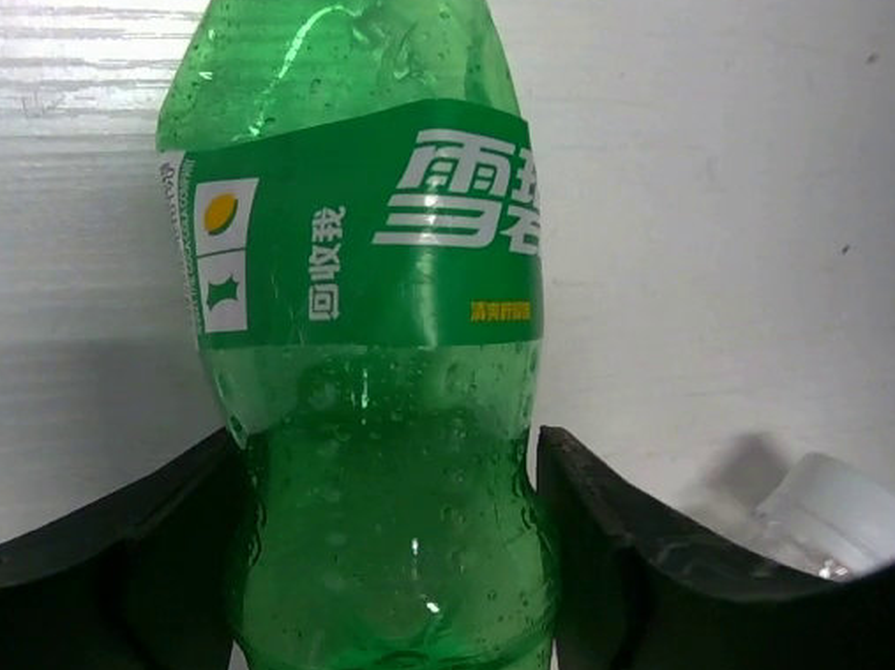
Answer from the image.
1. Keeping the green bottle @ 350,170 visible while masking the white cap @ 828,505, from which side of the image should a card slide in: right or left?
right
2. If this image were mirrored top-to-bottom, would the green bottle @ 350,170 then be to the right or left of the white cap @ 828,505?
left
3. At a constant speed, which of the green bottle @ 350,170 or the white cap @ 828,505 would the camera reach sooner if heading straight for it?
the green bottle
